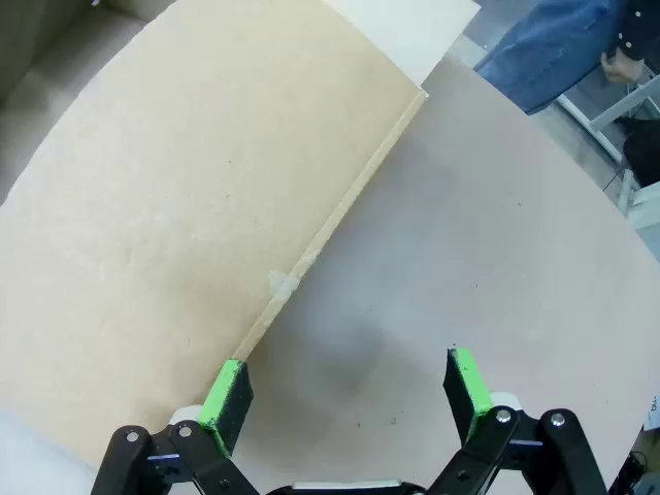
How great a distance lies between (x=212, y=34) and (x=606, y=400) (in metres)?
0.432

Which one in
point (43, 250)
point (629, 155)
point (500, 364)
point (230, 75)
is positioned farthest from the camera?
point (629, 155)

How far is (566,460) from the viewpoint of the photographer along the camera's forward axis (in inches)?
2.75

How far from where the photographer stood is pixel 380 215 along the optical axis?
10.84 inches

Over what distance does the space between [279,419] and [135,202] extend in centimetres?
18.1

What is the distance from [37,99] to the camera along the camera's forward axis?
0.243 meters

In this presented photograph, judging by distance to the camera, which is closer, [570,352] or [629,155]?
[570,352]

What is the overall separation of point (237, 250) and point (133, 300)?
0.045 m

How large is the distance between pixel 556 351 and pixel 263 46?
318mm

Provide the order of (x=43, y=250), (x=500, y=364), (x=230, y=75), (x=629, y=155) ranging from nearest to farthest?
(x=43, y=250) → (x=230, y=75) → (x=500, y=364) → (x=629, y=155)

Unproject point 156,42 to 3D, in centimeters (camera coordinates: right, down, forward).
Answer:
(-7.3, -8.7, 12.4)

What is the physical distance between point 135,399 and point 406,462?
207 millimetres

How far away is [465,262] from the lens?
0.920 feet

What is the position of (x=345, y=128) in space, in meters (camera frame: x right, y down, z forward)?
(0.005, -0.056, 0.160)

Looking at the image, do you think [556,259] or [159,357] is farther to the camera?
[556,259]

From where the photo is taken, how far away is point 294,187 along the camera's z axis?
0.496 ft

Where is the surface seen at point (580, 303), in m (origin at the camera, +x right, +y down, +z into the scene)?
(0.227, 0.045, 0.294)

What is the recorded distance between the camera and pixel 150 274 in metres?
0.129

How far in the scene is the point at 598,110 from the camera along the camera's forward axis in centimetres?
135.5

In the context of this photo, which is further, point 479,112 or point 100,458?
point 479,112

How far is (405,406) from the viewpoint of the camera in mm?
256

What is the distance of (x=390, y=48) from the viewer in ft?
0.617

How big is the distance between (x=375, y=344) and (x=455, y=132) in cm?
18.8
